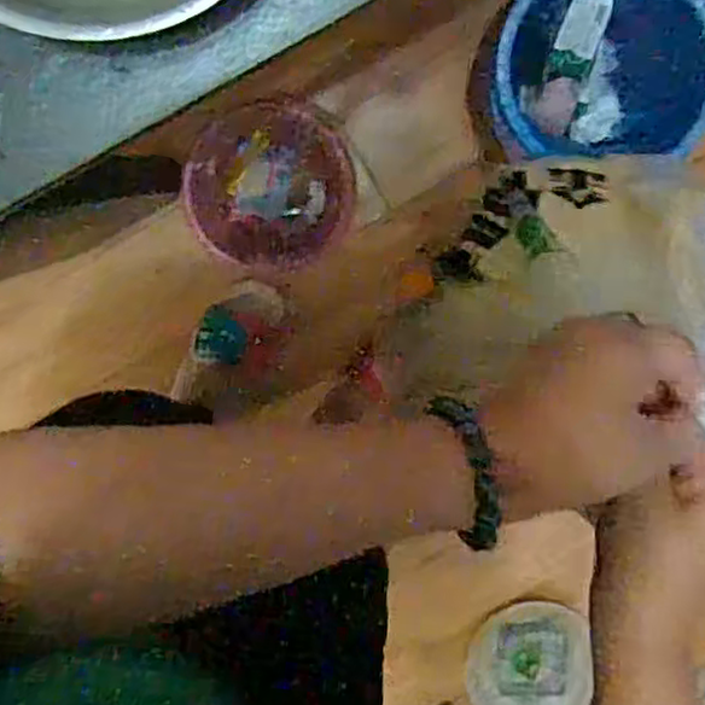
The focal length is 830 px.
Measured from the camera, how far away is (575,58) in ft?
3.24

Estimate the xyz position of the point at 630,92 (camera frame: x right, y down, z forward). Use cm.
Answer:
(38.1, -35.7, 109.3)

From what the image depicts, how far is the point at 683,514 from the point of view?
15.90 inches

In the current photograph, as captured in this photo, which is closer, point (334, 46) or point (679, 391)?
point (679, 391)

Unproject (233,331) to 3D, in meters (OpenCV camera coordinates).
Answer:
(-0.173, -0.036, 1.209)

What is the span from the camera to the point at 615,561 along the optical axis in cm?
41.7

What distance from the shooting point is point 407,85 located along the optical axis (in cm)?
114.1

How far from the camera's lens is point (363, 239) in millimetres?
1233

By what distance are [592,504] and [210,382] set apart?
852 mm

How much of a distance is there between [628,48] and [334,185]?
1.462ft

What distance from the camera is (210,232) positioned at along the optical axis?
1.17 m

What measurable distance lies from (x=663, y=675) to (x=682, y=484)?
0.277 ft

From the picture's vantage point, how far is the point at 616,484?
16.47 inches

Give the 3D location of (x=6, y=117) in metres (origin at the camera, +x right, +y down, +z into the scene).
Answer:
(-0.200, -0.136, 0.461)

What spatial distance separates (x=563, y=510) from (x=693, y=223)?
0.21m

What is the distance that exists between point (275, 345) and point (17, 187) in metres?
0.76

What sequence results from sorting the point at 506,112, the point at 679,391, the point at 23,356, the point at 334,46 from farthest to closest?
1. the point at 23,356
2. the point at 334,46
3. the point at 506,112
4. the point at 679,391

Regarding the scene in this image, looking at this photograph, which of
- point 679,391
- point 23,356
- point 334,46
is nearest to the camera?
point 679,391

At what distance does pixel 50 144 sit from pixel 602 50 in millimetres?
861

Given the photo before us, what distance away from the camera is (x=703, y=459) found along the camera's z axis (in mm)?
402

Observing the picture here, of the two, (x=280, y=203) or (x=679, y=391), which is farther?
(x=280, y=203)

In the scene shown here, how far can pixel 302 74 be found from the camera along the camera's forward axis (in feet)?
3.69
